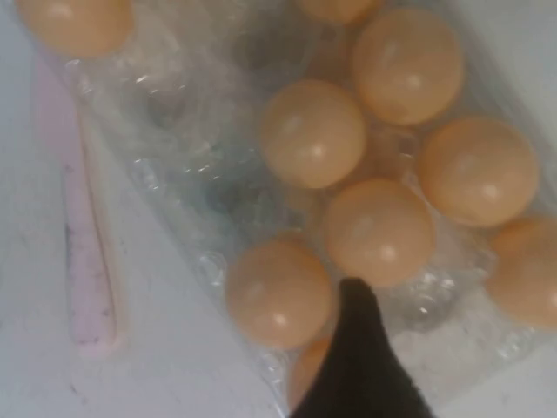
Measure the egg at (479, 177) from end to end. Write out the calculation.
Physical span ≈ 4.3 cm
Edges: (453, 121), (502, 223)
Span in pixels = √((502 - 453)² + (223 - 121)²) = 113 px
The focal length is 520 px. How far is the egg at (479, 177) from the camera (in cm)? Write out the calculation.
Distance from the camera = focal length × physical span / span in pixels = 520 × 4.3 / 113 = 19.8 cm
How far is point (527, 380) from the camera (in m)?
0.248
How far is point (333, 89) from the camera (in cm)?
19.9
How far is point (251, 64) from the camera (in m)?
0.235
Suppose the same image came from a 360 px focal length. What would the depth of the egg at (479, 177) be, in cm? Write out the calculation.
Distance from the camera = focal length × physical span / span in pixels = 360 × 4.3 / 113 = 13.7 cm
